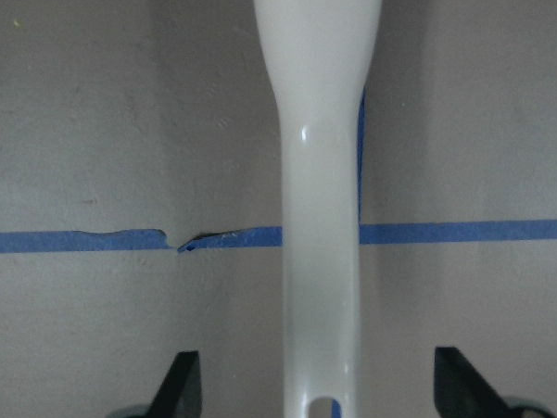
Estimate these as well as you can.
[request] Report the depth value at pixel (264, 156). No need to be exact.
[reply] 19cm
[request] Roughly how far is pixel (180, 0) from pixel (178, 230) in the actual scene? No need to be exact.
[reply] 10cm
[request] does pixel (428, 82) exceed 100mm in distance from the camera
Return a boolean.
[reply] true
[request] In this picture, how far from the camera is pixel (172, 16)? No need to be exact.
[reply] 17cm
